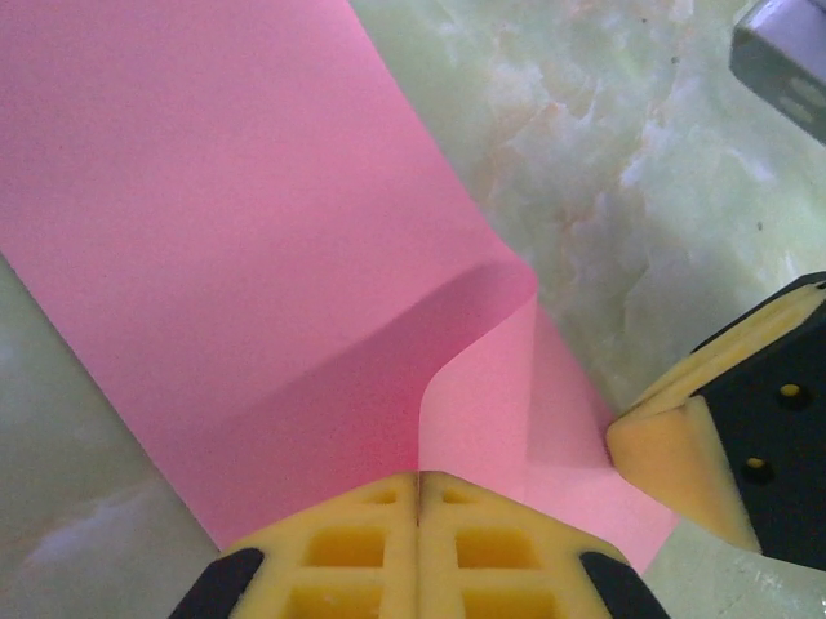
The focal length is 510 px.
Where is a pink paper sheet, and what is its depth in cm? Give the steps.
Location: (239, 226)
Edge pixels: (125, 421), (462, 189)
Apparent size = √((462 − 125)² + (421 − 189)²) = 409 px
Actual size ≈ 9.7 cm
Depth = focal length × actual size ÷ apparent size = 510 × 9.7 ÷ 409 = 12.1 cm
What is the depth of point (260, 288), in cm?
11.2
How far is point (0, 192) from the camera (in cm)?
9.5
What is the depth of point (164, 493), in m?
0.097
